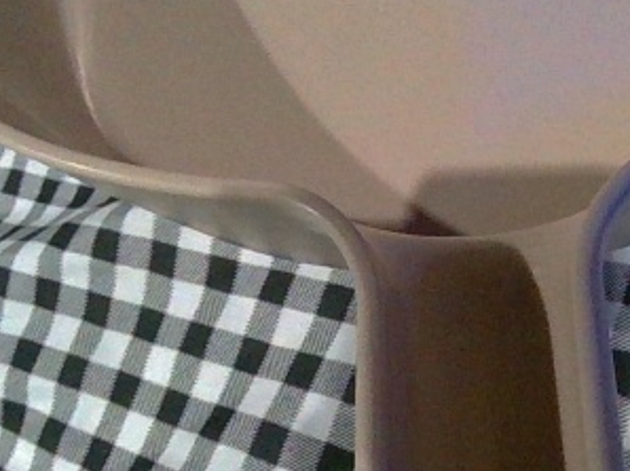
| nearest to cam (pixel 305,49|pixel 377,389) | pixel 377,389 |
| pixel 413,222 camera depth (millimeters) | 168 |
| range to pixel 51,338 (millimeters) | 274 |
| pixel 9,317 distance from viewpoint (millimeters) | 285 |
